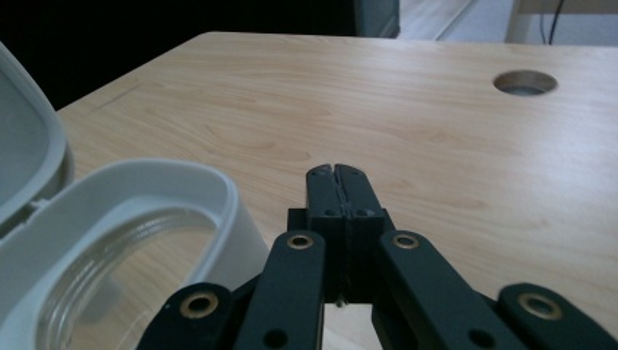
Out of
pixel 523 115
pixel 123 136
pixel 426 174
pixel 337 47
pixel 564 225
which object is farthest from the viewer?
pixel 337 47

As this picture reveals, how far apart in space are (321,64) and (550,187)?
0.283 metres

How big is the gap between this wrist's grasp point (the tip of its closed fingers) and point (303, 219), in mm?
23

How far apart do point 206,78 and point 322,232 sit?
16.35 inches

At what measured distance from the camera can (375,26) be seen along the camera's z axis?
1.619 m

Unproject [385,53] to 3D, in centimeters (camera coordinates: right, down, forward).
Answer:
(9.4, -14.9, 38.7)

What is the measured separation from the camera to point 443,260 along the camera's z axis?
6.6cm

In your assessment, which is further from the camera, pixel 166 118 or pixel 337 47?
pixel 337 47

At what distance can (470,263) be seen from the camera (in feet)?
0.562

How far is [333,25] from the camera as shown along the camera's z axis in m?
1.368

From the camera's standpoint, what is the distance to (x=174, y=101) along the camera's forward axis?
40.3 cm

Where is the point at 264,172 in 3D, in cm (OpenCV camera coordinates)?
(-3.6, -0.2, 26.2)

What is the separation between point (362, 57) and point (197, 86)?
0.219 metres

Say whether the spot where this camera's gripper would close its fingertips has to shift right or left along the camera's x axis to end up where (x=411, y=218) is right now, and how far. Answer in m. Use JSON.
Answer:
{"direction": "right", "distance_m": 0.056}

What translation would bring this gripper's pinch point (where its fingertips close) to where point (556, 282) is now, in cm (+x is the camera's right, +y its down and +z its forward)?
(11.4, 4.7, 4.4)

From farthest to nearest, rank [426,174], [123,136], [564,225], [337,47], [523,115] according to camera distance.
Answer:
[337,47]
[123,136]
[523,115]
[426,174]
[564,225]

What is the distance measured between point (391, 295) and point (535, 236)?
0.490 ft

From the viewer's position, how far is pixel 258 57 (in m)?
0.457

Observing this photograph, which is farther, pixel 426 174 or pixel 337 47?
pixel 337 47

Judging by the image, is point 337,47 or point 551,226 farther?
point 337,47

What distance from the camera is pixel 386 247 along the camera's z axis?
71 millimetres

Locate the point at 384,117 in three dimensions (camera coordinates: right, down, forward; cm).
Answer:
(6.9, -5.2, 28.8)

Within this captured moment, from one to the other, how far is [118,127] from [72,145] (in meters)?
0.054

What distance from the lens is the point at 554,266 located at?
16.2 centimetres

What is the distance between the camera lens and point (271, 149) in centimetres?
28.4

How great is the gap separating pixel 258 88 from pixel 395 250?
34.4 cm

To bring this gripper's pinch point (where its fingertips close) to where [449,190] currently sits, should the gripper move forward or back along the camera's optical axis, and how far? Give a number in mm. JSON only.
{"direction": "forward", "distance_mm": 99}
